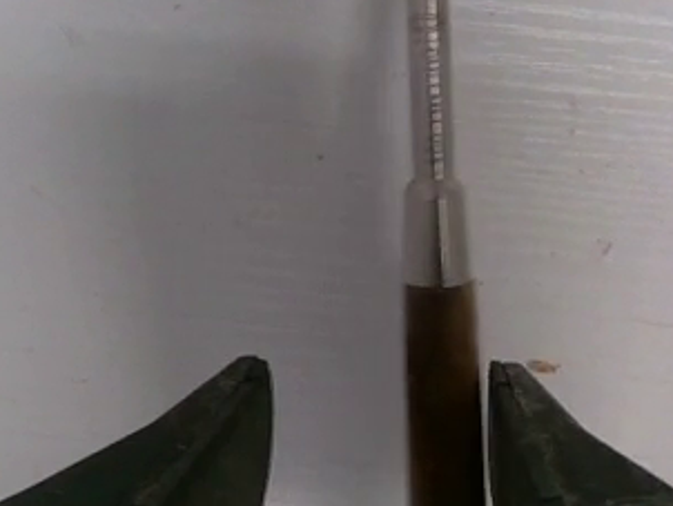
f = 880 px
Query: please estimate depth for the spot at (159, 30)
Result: 14.4 cm.
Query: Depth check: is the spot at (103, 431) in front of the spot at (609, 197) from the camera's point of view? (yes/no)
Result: No.
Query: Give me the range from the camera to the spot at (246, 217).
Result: 16.2 cm.
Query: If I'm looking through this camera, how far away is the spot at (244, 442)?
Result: 13.6 cm.
